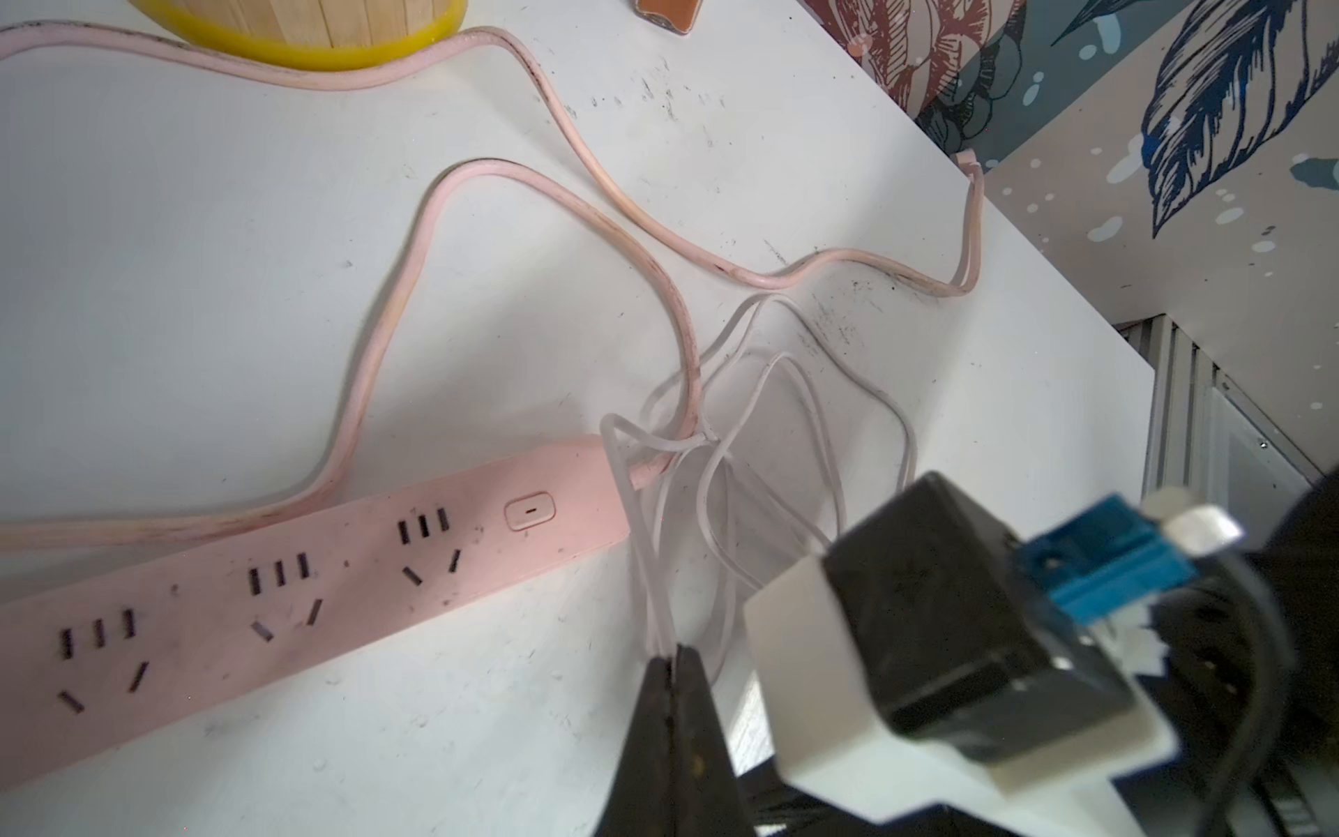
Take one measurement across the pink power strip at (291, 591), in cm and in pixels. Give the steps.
Actual size ≈ 4.3 cm
Opposite edges: (267, 527), (318, 662)
Size in the image = sqrt((318 - 267)^2 + (662 - 527)^2) = 144 px
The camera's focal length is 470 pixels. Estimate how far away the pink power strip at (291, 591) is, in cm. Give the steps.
Depth = focal length * actual size / size in the image = 470 * 4.3 / 144 = 14.0 cm
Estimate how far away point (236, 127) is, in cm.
21.0
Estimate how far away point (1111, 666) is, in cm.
6.7
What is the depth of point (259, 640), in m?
0.144
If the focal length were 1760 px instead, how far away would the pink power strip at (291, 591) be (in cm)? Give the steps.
Depth = focal length * actual size / size in the image = 1760 * 4.3 / 144 = 52.6 cm
